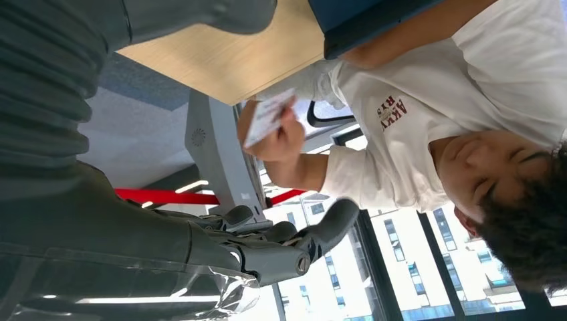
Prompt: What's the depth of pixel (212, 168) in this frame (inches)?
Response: Around 53.6 in.

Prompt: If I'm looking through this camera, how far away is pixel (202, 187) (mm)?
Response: 3419 mm, roughly.

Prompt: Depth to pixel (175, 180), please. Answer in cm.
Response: Roughly 358.5 cm from the viewpoint.

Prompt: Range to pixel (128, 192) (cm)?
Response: The depth is 98.3 cm.

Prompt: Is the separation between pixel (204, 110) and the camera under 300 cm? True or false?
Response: true

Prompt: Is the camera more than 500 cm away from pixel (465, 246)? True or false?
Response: false

